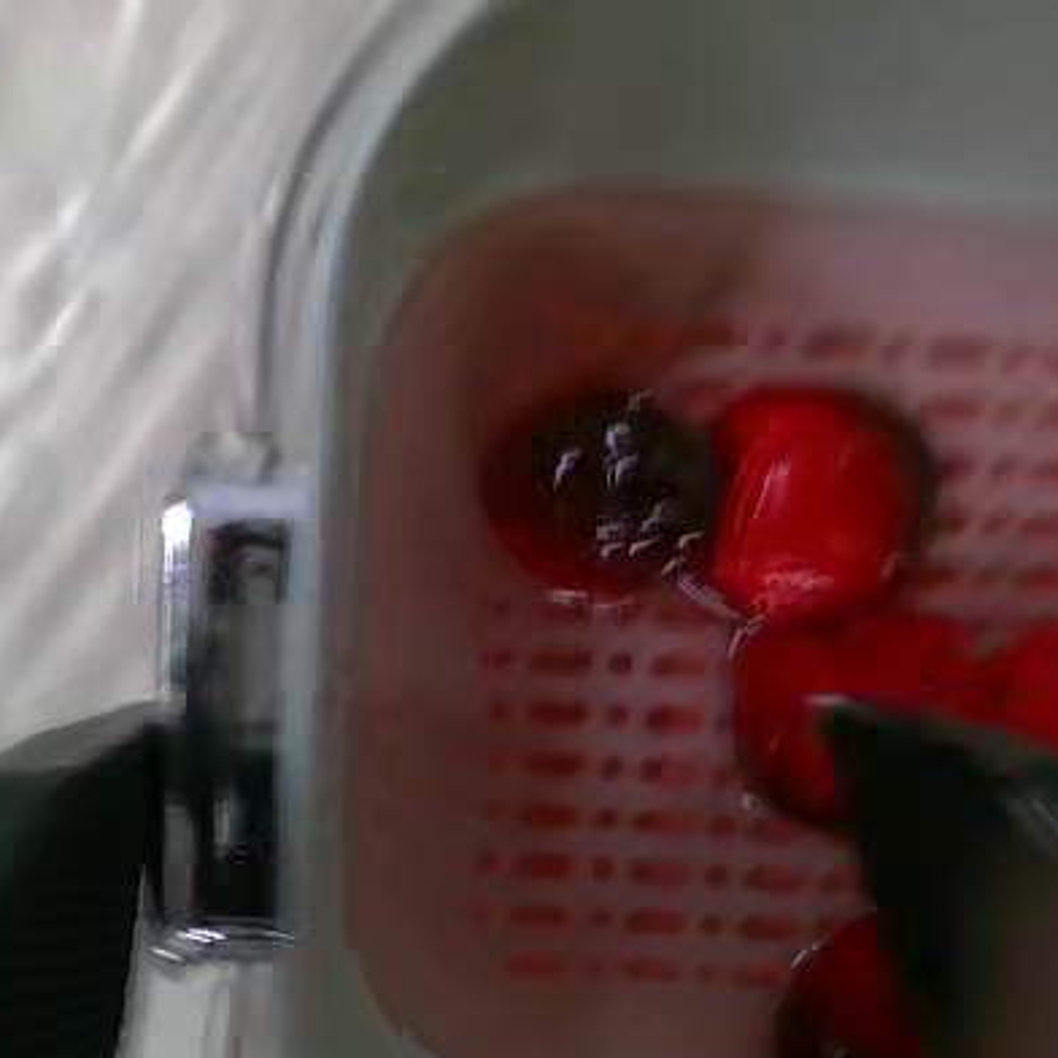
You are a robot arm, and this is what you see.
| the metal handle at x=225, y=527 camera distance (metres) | 0.092 |
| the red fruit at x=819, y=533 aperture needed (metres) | 0.028 |
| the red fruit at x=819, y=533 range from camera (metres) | 0.141 |
